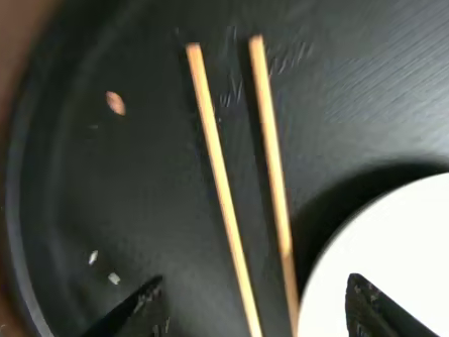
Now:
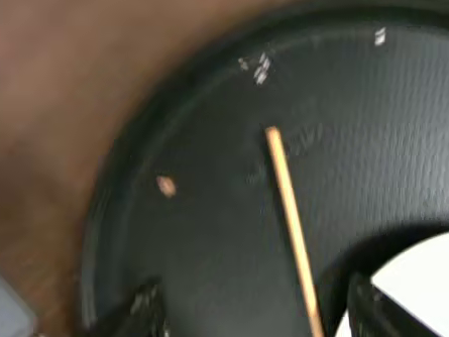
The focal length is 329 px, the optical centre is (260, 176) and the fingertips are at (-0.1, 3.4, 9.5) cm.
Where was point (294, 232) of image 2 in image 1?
[272, 166]
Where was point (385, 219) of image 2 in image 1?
[373, 156]
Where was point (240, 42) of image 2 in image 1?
out of view
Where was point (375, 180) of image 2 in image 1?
[367, 111]
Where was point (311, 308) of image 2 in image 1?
[284, 250]
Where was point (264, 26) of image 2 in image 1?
out of view
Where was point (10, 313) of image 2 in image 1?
out of view
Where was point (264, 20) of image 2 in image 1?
out of view
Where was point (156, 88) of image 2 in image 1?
out of view
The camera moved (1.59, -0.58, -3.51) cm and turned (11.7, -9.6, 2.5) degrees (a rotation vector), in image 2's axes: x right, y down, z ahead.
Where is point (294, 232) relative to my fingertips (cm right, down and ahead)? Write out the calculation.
In image 1: (272, 166)
Lens distortion: small
With the camera's turn undone = (272, 166) rotated by (-11.7, 9.6, -2.5) degrees = (330, 233)
Shift in x = 330 - 294 = 36 px
Pixels from centre = 330 - 260 = 70 px
Depth = (focal length * move right - pixels from centre * move ahead) / shift = (329 * 1.59 - 70 * (-3.51)) / 36 = (523.11 - (-245.7)) / 36 = 768.81 / 36 = 21.4 cm
Right of the camera = (x - centre x) * depth / focal length = (294 - 260) * 21.4 / 329 = 2.2 cm
Down from the camera = (y - centre y) * depth / focal length = (232 - 176) * 21.4 / 329 = 3.6 cm
Offset = (right, down, depth) - fingertips = (2.2, 3.6, 21.4) - (-0.1, 3.4, 9.5) = (2.3, 0.2, 11.9) cm
Would closing now pinch that exact spot? no
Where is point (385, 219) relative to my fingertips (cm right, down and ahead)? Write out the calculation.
In image 1: (373, 156)
Lens distortion: small
With the camera's turn undone = (373, 156) rotated by (-11.7, 9.6, -2.5) degrees = (441, 218)
Shift in x = 441 - 385 = 56 px
Pixels from centre = 441 - 260 = 181 px
Depth = (focal length * move right - pixels from centre * move ahead) / shift = (329 * 1.59 - 181 * (-3.51)) / 56 = (523.11 - (-635.31)) / 56 = 1158.42 / 56 = 20.7 cm
Right of the camera = (x - centre x) * depth / focal length = (385 - 260) * 20.7 / 329 = 7.9 cm
Down from the camera = (y - centre y) * depth / focal length = (219 - 176) * 20.7 / 329 = 2.7 cm
Offset = (right, down, depth) - fingertips = (7.9, 2.7, 20.7) - (-0.1, 3.4, 9.5) = (8.0, -0.7, 11.2) cm
Would closing now pinch that exact spot? no
